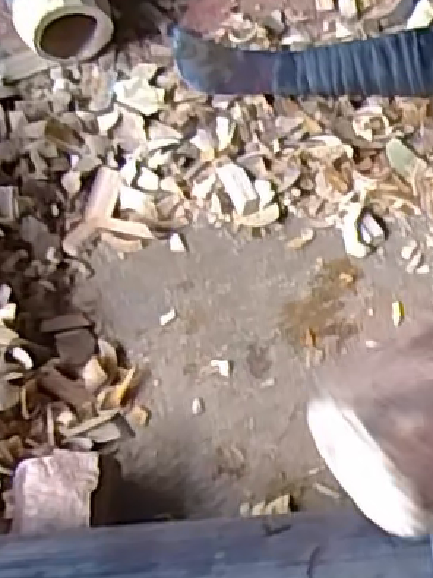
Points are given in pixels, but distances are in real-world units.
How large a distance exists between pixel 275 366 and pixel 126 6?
0.271 metres

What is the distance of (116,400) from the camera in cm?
46.7

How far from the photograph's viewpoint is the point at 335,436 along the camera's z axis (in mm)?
329

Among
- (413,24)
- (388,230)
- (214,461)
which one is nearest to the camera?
(214,461)

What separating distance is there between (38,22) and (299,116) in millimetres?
168

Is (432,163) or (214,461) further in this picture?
(432,163)

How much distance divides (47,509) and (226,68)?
0.285 metres

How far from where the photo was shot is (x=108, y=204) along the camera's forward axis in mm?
509

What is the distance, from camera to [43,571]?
1.160 ft

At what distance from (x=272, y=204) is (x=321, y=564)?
220 millimetres

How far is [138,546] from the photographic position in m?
0.360

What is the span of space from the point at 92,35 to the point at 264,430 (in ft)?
0.887

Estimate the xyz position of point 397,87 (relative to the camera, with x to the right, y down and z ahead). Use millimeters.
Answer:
(113, -127, 506)

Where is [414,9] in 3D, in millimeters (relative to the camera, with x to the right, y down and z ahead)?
(135, -192, 545)

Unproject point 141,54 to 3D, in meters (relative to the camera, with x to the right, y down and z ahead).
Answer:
(-0.050, -0.155, 0.548)

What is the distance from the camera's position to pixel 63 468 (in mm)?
412

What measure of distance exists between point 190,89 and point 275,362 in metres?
0.187

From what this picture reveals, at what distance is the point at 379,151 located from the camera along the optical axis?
0.509 meters

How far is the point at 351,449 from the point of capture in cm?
32.0

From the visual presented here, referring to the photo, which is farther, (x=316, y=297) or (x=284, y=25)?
(x=284, y=25)

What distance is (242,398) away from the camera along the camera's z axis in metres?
0.464

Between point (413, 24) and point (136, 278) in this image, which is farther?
point (413, 24)

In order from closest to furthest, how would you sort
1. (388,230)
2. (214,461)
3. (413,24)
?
(214,461) → (388,230) → (413,24)
